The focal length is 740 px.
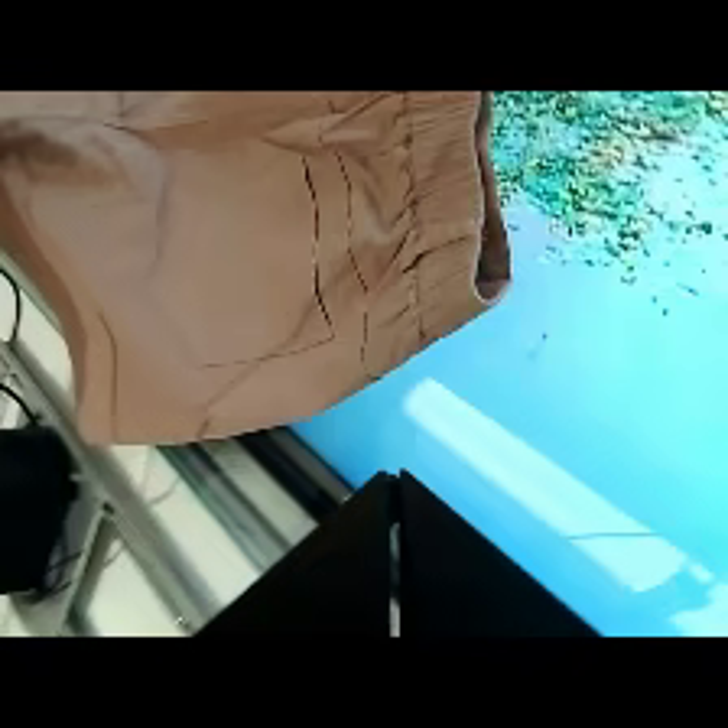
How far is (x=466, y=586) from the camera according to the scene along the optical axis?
109 millimetres

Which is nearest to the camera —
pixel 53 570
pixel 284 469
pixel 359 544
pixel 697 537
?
pixel 359 544

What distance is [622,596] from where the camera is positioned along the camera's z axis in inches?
12.58

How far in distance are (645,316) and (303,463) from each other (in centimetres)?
21.1

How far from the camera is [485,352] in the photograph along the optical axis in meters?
0.360

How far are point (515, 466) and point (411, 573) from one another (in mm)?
233

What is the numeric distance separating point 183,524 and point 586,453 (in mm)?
298

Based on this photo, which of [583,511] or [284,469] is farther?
[284,469]

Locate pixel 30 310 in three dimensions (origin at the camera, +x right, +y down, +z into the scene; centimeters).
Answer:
(-25.8, -8.5, 67.4)

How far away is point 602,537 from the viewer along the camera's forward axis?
0.324 m

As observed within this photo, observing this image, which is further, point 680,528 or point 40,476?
point 40,476

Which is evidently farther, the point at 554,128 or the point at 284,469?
the point at 284,469

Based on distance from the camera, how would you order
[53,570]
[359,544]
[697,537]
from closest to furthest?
1. [359,544]
2. [697,537]
3. [53,570]

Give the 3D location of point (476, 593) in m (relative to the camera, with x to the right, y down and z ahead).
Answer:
(0.023, 0.027, 0.107)

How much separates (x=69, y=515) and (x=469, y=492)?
1.293 feet

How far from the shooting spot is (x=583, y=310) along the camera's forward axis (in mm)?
327

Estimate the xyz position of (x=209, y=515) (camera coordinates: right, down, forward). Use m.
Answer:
(-0.073, 0.076, 0.507)

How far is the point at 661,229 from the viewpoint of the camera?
0.302 m

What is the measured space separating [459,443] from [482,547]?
25.1cm

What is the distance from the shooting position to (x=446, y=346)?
376 mm

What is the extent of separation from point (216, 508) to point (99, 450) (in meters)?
0.151

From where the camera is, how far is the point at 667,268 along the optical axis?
301 mm

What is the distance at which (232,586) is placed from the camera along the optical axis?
49.2cm
